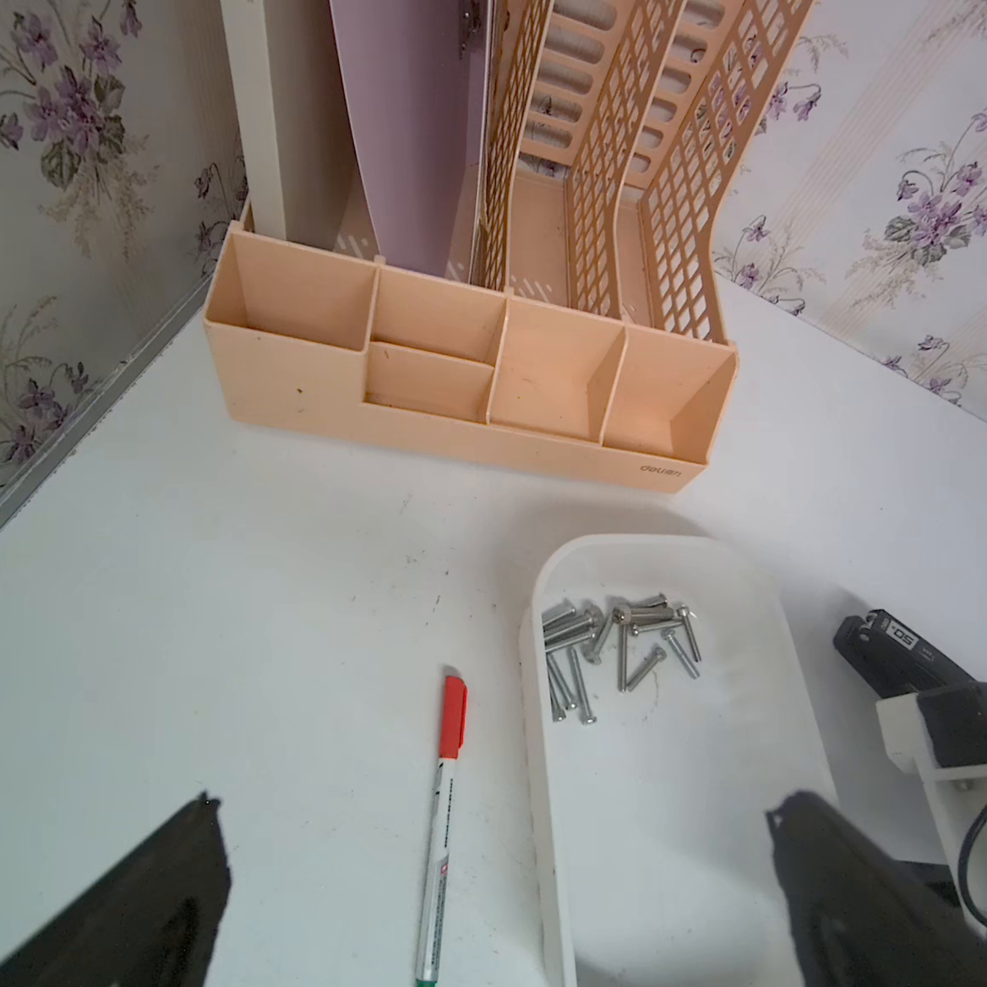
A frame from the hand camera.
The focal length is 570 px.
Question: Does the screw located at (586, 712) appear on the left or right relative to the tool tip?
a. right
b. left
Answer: a

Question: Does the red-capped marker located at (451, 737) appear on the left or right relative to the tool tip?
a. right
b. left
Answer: b

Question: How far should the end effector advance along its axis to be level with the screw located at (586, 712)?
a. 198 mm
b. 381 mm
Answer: a

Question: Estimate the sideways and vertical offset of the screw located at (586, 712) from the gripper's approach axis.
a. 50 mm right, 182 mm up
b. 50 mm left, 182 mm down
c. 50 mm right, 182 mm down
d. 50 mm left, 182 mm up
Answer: c

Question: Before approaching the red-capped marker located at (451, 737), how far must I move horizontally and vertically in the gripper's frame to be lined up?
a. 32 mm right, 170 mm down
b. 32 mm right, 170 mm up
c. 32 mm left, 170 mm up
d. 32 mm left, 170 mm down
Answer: d

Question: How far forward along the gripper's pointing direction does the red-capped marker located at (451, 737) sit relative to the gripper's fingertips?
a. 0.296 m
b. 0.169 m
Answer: b

